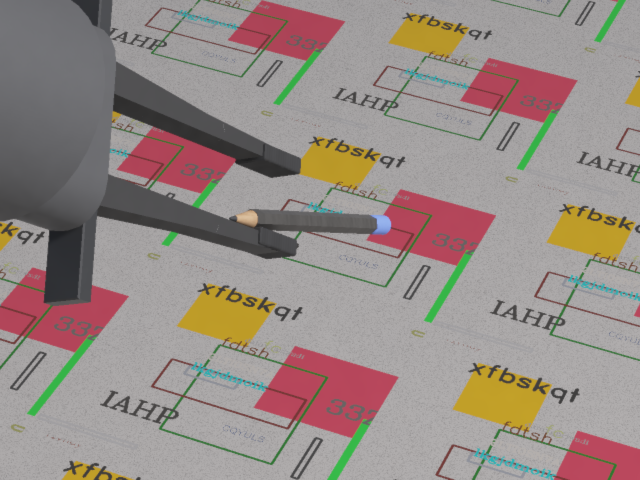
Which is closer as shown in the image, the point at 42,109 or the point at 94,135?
the point at 42,109

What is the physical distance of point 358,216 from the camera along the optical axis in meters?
0.82

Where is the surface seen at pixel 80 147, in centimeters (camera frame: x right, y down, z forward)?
(-6.9, -2.6, 65.0)

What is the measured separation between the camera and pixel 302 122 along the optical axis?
2.43 metres

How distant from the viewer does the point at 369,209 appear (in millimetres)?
2312

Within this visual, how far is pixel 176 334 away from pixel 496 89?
54.9 centimetres

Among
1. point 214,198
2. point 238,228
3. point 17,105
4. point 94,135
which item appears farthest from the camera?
point 214,198

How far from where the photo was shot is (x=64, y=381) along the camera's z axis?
2081mm

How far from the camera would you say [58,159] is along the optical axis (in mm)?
646

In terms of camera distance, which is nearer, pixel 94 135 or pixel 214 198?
pixel 94 135

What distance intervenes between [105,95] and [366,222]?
161 mm

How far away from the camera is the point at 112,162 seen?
235.9 centimetres

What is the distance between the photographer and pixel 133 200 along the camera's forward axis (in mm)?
706

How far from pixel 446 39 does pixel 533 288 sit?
1.495ft

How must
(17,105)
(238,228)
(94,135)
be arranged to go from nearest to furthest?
(17,105) < (94,135) < (238,228)

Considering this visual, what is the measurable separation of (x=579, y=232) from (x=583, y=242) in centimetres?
1.7

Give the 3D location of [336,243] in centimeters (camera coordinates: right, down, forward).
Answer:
(1.6, 0.3, 226.4)

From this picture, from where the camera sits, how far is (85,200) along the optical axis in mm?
676

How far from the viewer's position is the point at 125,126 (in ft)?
7.91

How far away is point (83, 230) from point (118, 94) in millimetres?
48

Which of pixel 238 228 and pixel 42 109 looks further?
pixel 238 228

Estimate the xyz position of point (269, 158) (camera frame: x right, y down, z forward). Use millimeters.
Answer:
(-17, -28, 767)

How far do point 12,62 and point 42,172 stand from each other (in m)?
0.04
